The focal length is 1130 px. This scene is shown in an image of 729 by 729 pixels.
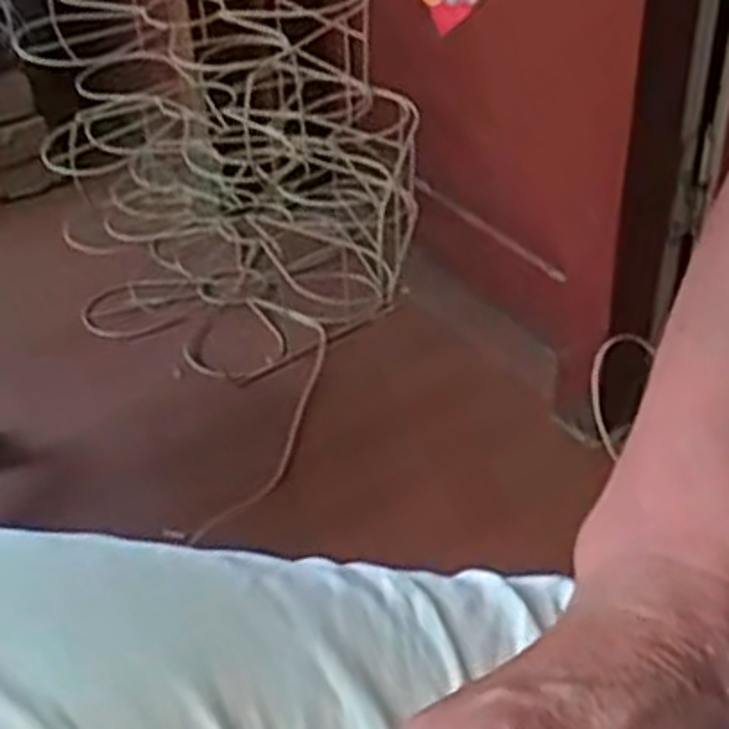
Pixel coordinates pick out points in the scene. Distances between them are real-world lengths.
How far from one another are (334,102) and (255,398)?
340 millimetres

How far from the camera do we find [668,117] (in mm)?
971

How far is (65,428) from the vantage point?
1.208m

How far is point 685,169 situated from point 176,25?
523 mm

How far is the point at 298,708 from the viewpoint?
0.316 metres

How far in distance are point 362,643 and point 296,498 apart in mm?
704

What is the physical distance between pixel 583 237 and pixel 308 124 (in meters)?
0.336

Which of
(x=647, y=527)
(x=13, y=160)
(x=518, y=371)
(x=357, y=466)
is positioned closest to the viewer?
(x=647, y=527)

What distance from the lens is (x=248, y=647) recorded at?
0.322m

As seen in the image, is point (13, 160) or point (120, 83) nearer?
point (120, 83)

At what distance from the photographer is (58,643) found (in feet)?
1.022

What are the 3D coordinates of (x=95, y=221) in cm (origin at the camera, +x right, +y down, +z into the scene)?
(-29.7, -15.7, 126.1)

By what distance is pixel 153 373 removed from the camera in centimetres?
125.4

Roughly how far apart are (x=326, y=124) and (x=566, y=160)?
28.1cm

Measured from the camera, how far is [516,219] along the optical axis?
113.5 cm

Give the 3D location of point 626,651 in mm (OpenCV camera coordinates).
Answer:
(59, 65, 251)

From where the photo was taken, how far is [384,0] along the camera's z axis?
1.193 meters

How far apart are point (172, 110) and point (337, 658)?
0.976 metres

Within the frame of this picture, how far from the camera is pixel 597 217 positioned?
1094 mm

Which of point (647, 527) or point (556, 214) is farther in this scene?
point (556, 214)

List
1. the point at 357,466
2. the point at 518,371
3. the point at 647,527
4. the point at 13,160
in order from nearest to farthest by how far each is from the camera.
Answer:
1. the point at 647,527
2. the point at 357,466
3. the point at 518,371
4. the point at 13,160

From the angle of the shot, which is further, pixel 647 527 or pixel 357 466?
pixel 357 466

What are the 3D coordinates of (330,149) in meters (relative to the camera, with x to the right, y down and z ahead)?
(-0.037, -0.232, 1.242)
